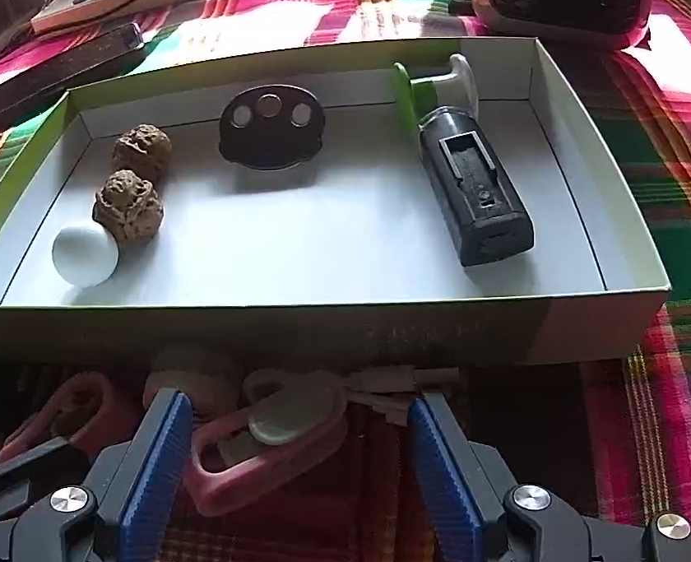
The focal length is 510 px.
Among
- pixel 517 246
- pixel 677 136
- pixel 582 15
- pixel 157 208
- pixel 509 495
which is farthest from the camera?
pixel 582 15

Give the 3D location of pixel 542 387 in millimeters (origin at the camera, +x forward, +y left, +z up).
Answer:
(142, -60, -32)

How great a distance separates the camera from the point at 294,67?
221mm

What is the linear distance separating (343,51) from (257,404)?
0.163 m

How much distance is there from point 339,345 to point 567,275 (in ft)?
0.281

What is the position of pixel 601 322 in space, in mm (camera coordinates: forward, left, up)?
(125, -70, -11)

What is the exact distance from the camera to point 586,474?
0.407ft

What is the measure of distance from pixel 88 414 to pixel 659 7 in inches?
18.75

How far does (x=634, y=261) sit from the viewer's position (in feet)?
0.446

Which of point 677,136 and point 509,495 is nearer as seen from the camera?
point 509,495

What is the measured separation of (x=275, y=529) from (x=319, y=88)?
0.190 m

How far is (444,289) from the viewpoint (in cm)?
16.5

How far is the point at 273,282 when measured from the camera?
174 millimetres

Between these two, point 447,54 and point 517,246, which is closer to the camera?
point 517,246

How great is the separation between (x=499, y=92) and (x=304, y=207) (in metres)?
0.114

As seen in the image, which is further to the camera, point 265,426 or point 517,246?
point 517,246

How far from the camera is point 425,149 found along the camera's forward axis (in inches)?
7.51

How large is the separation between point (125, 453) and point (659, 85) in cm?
31.0

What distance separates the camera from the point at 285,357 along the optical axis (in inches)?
5.46

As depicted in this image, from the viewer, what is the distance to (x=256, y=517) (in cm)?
12.6

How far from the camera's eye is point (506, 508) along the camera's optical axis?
0.077 meters

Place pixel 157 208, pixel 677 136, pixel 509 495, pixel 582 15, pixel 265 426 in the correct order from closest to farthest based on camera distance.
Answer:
pixel 509 495
pixel 265 426
pixel 157 208
pixel 677 136
pixel 582 15

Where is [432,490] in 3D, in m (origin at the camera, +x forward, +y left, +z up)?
(0.095, -0.018, -0.042)
